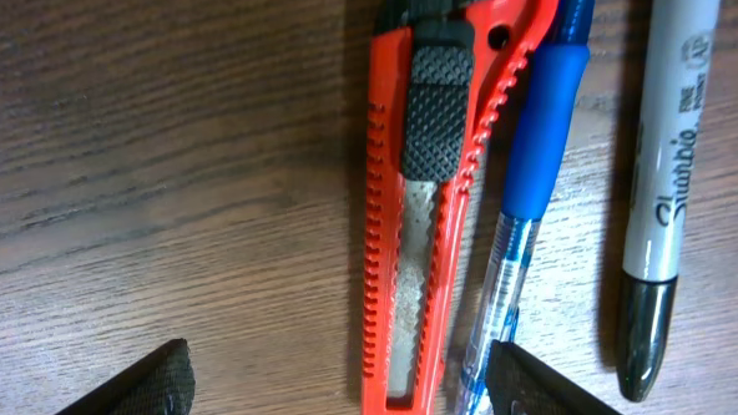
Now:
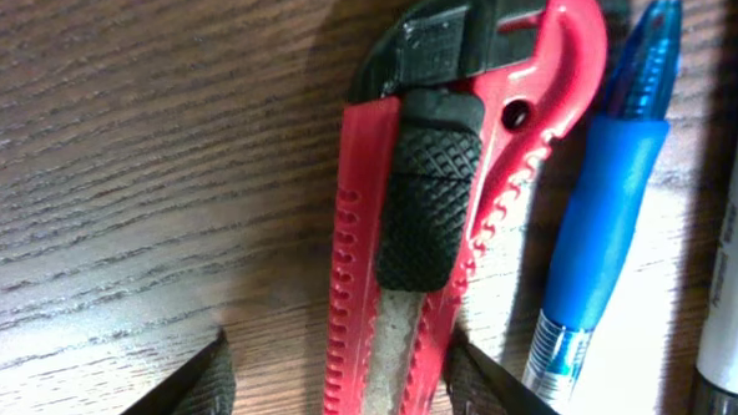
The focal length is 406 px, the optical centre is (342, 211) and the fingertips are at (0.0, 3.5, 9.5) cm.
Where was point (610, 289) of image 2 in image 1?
[551, 186]
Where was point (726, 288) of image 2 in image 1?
[639, 191]
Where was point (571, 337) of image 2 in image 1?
[522, 226]
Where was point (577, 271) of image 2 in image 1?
[525, 169]
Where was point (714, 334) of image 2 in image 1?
[634, 233]
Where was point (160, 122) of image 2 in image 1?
[209, 40]
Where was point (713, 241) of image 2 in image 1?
[632, 158]
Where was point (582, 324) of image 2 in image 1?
[531, 215]
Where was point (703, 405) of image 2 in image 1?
[627, 299]
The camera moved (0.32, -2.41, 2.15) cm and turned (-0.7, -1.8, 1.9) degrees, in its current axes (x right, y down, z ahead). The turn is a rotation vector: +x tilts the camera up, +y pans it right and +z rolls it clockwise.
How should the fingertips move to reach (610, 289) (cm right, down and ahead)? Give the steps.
Match in image 1: (551, 186)
Lens distortion: small
Corrected for the turn = (551, 186) rotated by (0.7, 1.8, -1.9) degrees = (567, 173)
Disparity in y = 173 − 289 = -116 px
Pixels from centre = 173 − 211 = -38 px
Depth = (focal length × move down − pixels from centre × move ahead) / disparity = (406 × (-2.41) − (-38) × 2.15) / (-116) = (-978.46 − (-81.7)) / (-116) = -896.76 / (-116) = 7.7 cm
Right of the camera = (x − centre x) × depth / focal length = (610 − 342) × 7.7 / 406 = 5.1 cm
Down from the camera = (y − centre y) × depth / focal length = (289 − 211) × 7.7 / 406 = 1.5 cm
From the fingertips = (right, down, depth) − fingertips = (5.1, 1.5, 7.7) − (0.0, 3.5, 9.5) = (5.1, -2.0, -1.8) cm
Between the fingers? no
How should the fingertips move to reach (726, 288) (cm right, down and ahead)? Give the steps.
Match in image 1: (639, 191)
Lens distortion: small
Corrected for the turn = (639, 191) rotated by (0.7, 1.8, -1.9) degrees = (658, 175)
Disparity in y = 175 − 288 = -113 px
Pixels from centre = 175 − 211 = -36 px
Depth = (focal length × move down − pixels from centre × move ahead) / disparity = (406 × (-2.41) − (-36) × 2.15) / (-113) = (-978.46 − (-77.4)) / (-113) = -901.06 / (-113) = 8.0 cm
Right of the camera = (x − centre x) × depth / focal length = (726 − 342) × 8.0 / 406 = 7.6 cm
Down from the camera = (y − centre y) × depth / focal length = (288 − 211) × 8.0 / 406 = 1.5 cm
From the fingertips = (right, down, depth) − fingertips = (7.6, 1.5, 8.0) − (0.0, 3.5, 9.5) = (7.6, -2.0, -1.5) cm
Between the fingers? no
